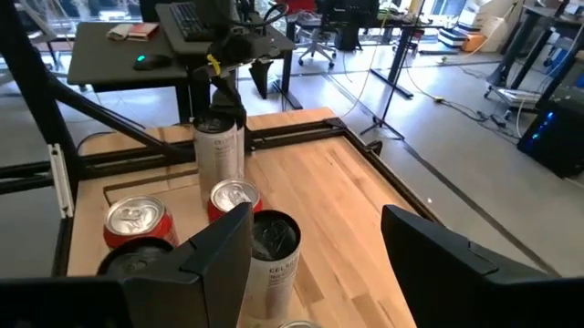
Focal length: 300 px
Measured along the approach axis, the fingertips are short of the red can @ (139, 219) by 16.0cm.
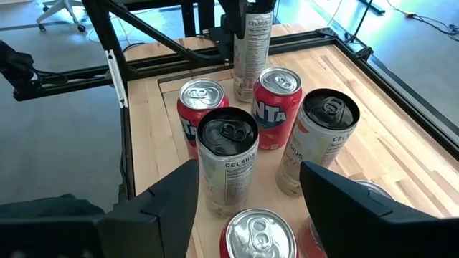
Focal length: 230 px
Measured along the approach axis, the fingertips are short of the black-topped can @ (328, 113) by 11.9cm.
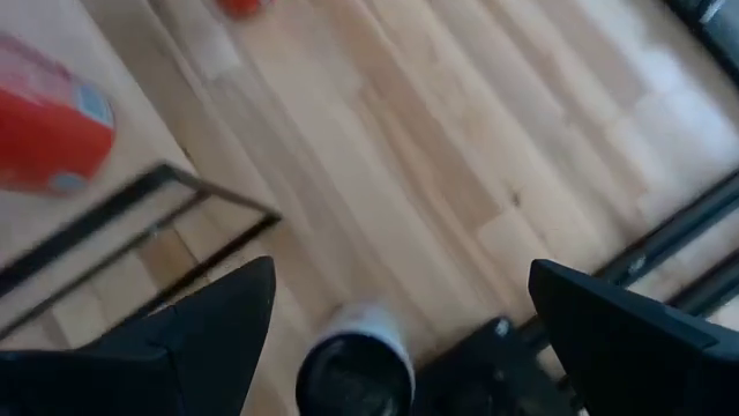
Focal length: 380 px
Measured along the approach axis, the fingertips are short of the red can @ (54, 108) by 6.2cm.
